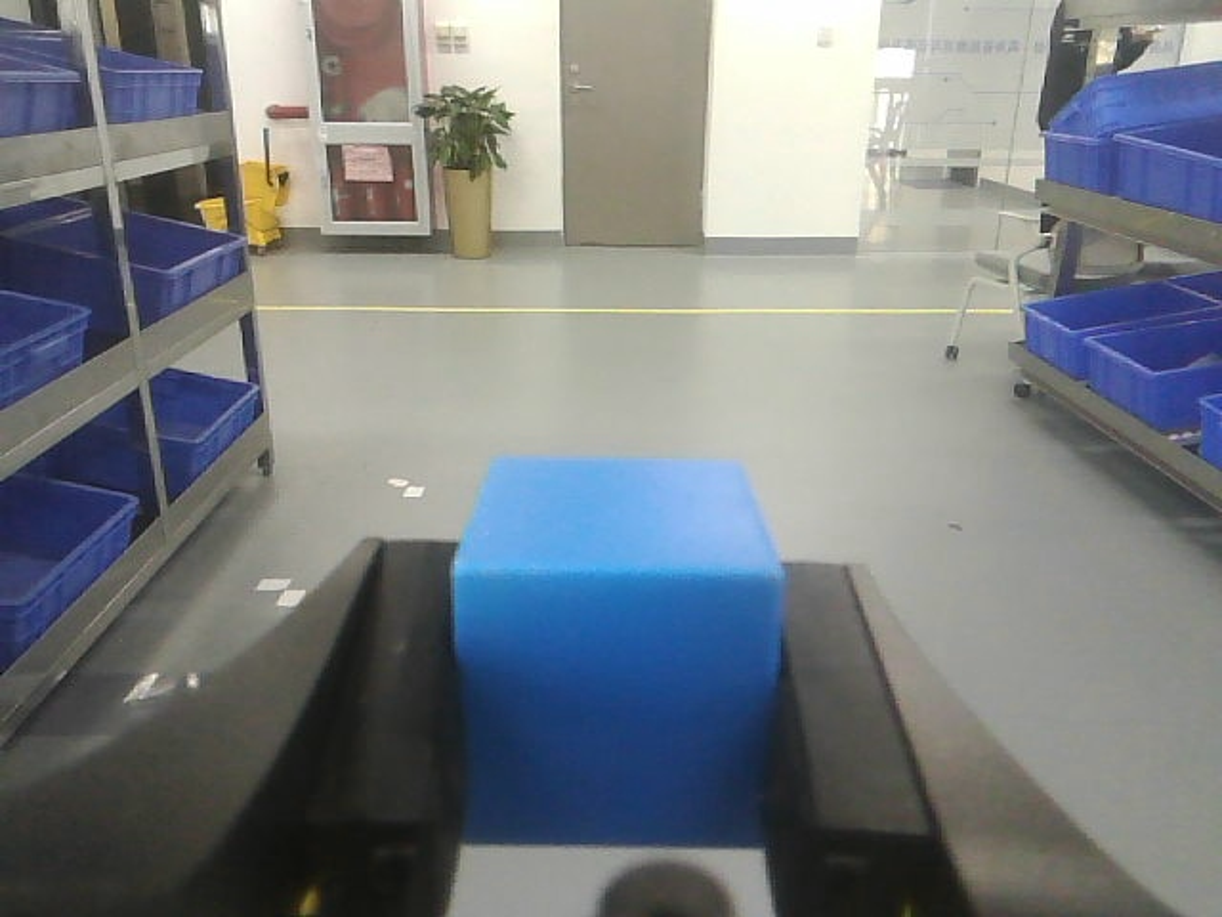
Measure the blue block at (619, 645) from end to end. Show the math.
Physical size ≈ 4.1 cm
Opposite edges: (619, 461), (619, 843)
Apparent size = 843 - 461 = 382 px
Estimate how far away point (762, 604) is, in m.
0.089
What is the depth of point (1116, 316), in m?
2.781
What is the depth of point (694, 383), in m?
3.315
